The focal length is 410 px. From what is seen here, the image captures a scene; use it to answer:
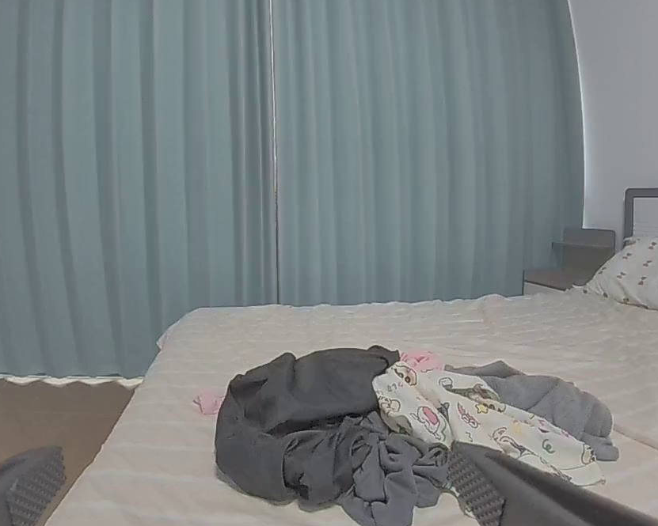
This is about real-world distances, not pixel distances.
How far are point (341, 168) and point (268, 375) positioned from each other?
1.279 m

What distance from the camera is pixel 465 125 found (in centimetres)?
188.5

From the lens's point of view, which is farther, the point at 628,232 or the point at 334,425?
the point at 628,232

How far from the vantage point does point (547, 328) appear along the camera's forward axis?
1.202m

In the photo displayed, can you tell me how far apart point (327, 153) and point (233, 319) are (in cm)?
84.3

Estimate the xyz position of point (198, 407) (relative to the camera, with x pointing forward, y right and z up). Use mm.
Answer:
(707, -234, -270)

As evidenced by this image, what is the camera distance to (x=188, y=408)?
70.6cm

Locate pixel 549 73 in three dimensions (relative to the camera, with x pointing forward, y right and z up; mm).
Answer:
(1959, 1196, 974)

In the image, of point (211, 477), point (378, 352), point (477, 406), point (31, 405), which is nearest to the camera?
point (211, 477)

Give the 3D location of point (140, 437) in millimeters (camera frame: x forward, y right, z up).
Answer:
(593, -298, -291)

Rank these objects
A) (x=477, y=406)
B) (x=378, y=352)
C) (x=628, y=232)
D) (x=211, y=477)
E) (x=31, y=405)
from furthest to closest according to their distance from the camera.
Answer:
(x=628, y=232) > (x=31, y=405) > (x=378, y=352) > (x=477, y=406) > (x=211, y=477)

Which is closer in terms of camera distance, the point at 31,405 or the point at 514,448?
the point at 514,448

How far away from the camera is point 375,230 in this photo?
1.843 m

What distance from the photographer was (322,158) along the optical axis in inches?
68.04

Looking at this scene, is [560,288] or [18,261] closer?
[18,261]

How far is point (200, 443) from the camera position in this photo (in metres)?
0.594

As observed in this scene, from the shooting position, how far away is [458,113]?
1870mm

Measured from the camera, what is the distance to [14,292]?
149.9cm

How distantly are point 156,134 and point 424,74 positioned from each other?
1.241 metres

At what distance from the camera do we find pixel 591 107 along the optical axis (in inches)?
76.13

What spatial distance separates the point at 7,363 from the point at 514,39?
2.970 meters

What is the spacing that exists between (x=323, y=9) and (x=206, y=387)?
163.8 centimetres

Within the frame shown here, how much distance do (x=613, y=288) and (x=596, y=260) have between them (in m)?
0.384
